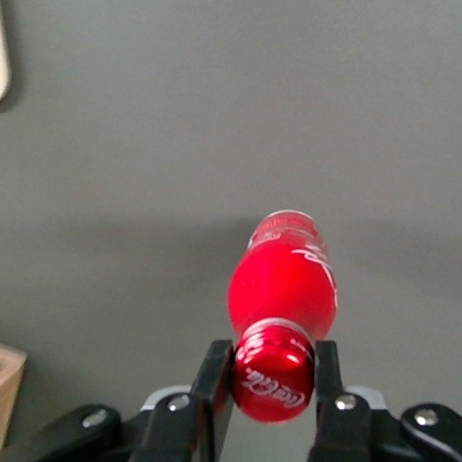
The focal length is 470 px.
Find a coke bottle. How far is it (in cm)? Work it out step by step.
Location: (282, 294)
Opposite edges: (230, 316), (335, 316)
Span in pixels = 335 − 230 = 105 px
Physical span ≈ 4.2 cm
Depth = focal length × physical span ÷ span in pixels = 470 × 4.2 ÷ 105 = 18.8 cm
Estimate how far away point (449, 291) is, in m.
0.441
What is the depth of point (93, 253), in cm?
43.7
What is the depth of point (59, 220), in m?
0.431
